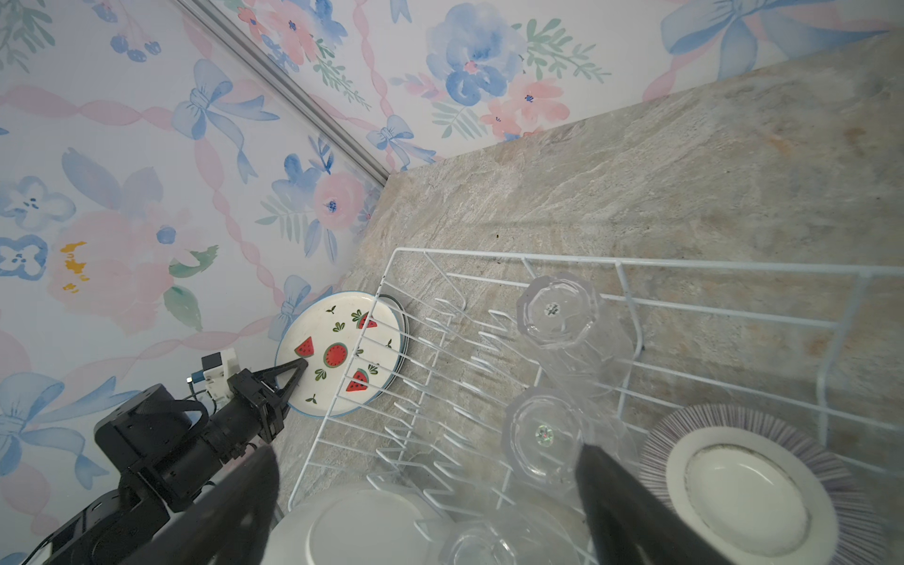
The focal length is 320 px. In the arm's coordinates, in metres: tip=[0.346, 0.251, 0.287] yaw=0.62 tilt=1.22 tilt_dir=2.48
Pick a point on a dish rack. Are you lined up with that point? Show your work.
Dish rack: at (779, 338)
Going straight down, the gripper lands at: (629, 509)
Gap right in the image ≈ 0.145 m
Gap up in the image ≈ 0.098 m
Image right, in the arm's axes = (cos(yaw), sin(yaw)) = (cos(0.62), sin(0.62)) = (0.814, 0.581)
Image up, in the arm's axes = (-sin(yaw), cos(yaw)) = (-0.581, 0.814)
Move = gap right * image right + gap up * image up = 0.145 * (0.814, 0.581) + 0.098 * (-0.581, 0.814) = (0.061, 0.164) m
Target = tip + move = (0.346, 0.251) + (0.061, 0.164) = (0.407, 0.415) m
Length of the move = sqrt(0.061^2 + 0.164^2) = 0.175 m
Lined up (within 0.02 m)? 0.175 >= 0.02, so no
